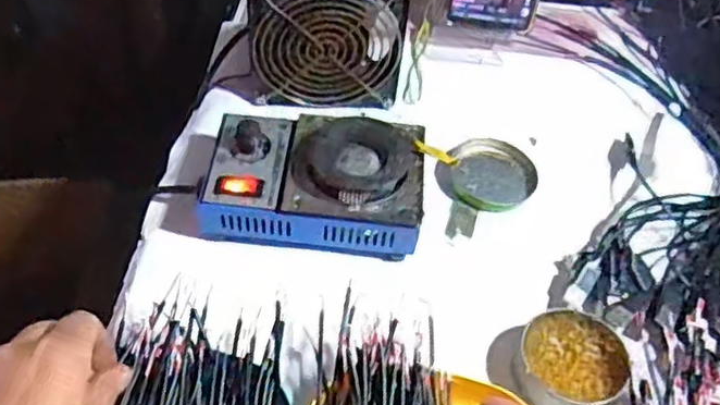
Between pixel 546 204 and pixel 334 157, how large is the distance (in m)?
0.17

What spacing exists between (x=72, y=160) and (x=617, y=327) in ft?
2.14

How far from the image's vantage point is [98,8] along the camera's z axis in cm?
77.1

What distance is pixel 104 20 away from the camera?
0.78 metres

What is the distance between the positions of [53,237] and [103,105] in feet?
0.58

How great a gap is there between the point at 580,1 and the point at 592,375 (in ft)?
1.31

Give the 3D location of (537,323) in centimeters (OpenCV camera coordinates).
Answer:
(11.0, 7.6, 45.4)

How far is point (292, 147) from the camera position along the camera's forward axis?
0.51 m

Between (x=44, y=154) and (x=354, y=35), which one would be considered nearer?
(x=354, y=35)

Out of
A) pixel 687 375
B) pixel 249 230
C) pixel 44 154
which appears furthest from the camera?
pixel 44 154

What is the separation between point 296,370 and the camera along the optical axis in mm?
443

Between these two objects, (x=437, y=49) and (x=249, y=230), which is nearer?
(x=249, y=230)

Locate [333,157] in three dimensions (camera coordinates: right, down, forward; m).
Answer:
(-0.019, -0.031, 0.494)

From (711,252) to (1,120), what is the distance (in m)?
0.73

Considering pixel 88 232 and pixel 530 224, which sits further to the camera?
pixel 88 232

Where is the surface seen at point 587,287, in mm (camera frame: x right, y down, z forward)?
(149, 56, 480)

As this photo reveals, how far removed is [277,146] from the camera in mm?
506

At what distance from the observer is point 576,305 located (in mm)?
476

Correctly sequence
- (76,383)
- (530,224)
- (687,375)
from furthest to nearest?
(530,224)
(687,375)
(76,383)

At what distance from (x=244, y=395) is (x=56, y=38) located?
547 mm

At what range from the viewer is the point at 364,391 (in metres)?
0.40

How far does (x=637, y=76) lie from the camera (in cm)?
64.6

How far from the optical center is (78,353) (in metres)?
0.32
